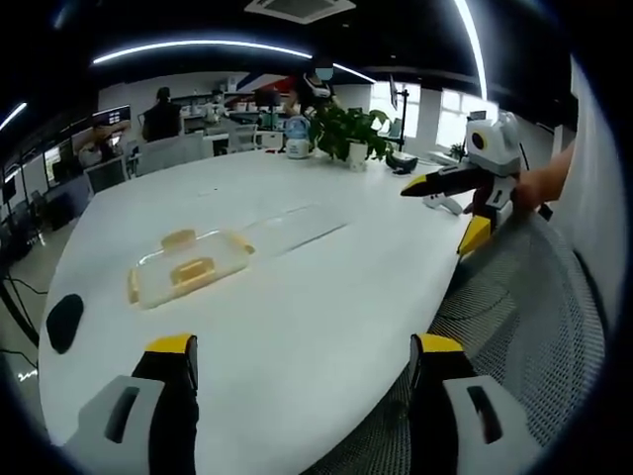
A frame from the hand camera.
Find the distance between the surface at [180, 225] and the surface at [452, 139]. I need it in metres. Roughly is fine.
6.10
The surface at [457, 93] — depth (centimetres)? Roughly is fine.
353
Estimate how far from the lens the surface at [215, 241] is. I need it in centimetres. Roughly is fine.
32
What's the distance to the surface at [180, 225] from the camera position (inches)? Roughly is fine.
15
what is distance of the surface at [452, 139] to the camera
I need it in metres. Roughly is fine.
4.17
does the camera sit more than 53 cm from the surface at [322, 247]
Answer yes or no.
No
